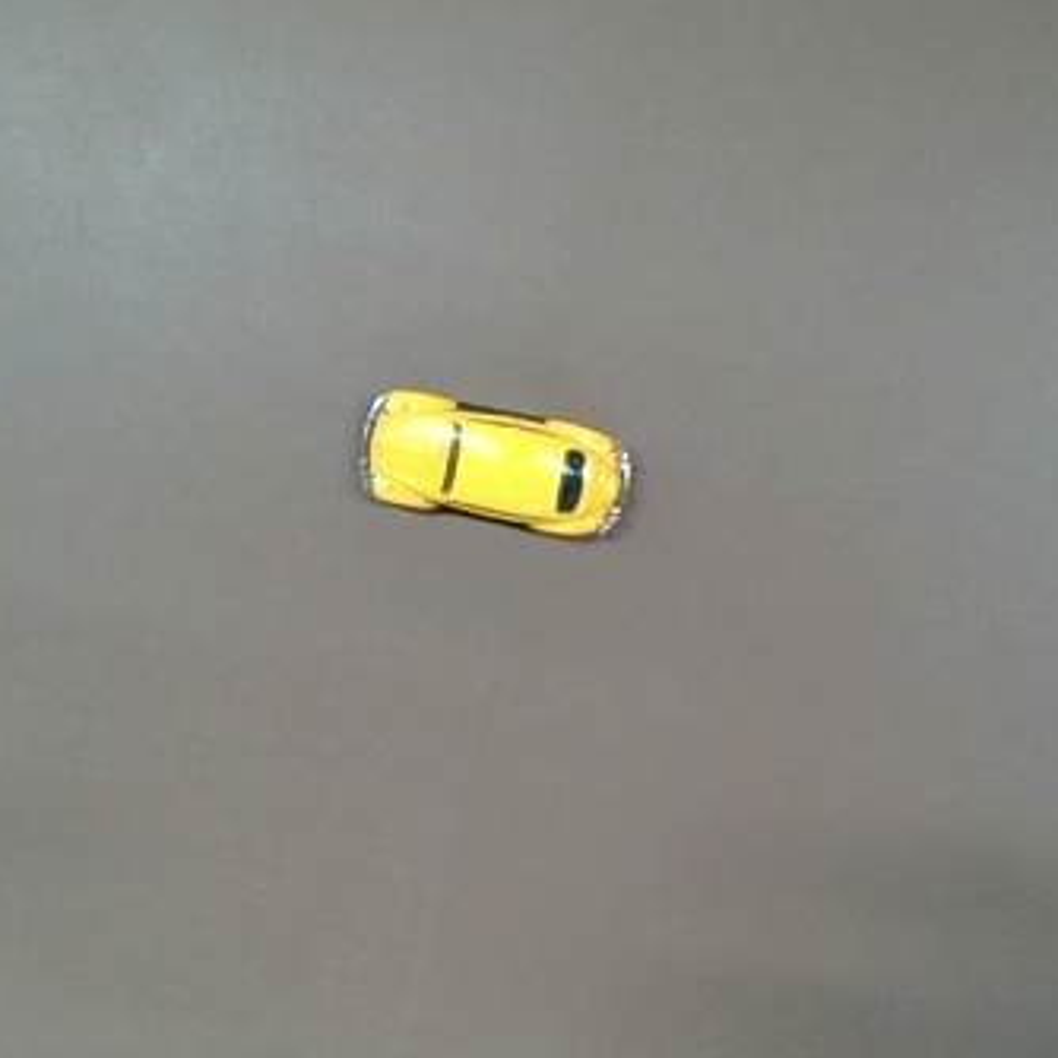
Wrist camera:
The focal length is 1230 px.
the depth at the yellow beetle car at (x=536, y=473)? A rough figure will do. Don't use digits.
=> Twenty inches.
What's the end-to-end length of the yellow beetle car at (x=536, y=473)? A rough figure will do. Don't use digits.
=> Four inches.
